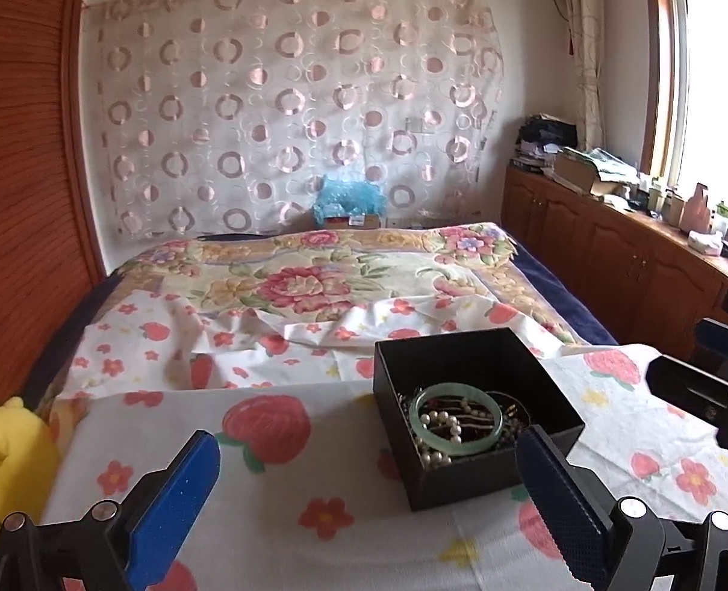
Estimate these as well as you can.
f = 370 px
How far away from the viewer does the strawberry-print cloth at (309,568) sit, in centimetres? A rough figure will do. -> The camera is 18 centimetres from the strawberry-print cloth at (309,568).
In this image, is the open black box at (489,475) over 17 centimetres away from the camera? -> Yes
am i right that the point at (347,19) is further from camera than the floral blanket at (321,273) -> Yes
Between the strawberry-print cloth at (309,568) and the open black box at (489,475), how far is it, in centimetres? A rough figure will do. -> I get 13 centimetres.
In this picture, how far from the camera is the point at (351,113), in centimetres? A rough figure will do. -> It's 185 centimetres away.
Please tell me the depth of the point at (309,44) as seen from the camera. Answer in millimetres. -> It's 1608 millimetres away.
